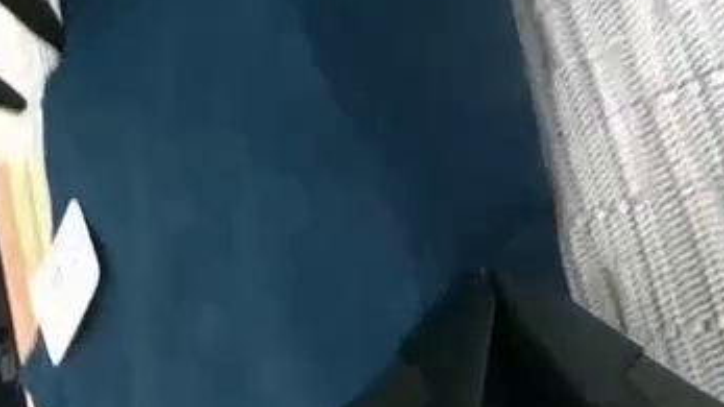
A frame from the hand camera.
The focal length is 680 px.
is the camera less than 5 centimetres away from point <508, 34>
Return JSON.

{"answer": false}

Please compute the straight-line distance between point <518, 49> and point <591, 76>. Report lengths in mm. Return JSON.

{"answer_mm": 14}

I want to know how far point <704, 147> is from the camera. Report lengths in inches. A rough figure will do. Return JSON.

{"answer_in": 4}

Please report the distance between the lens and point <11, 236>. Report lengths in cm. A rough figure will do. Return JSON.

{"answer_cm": 33}

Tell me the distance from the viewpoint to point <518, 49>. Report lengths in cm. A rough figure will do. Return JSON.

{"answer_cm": 11}

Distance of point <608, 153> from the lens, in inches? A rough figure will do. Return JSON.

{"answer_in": 4}

